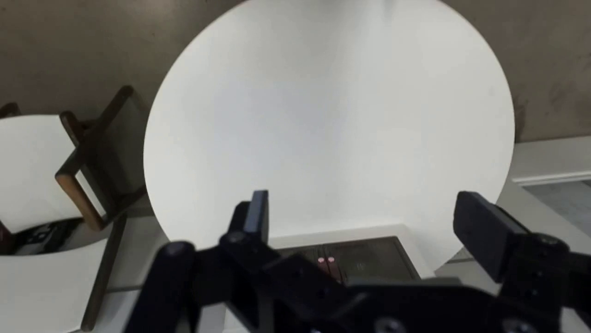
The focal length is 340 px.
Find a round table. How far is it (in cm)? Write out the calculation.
Pixel: (332, 115)
Opposite edges: (153, 103), (513, 149)
Apparent span = sqrt((513 - 153)^2 + (149 - 103)^2) = 363 px
Physical span ≈ 86.8 cm
Depth = focal length * physical span / apparent span = 340 * 86.8 / 363 = 81.3 cm
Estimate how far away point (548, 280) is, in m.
0.089
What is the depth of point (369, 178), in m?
0.872
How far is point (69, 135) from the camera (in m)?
1.157
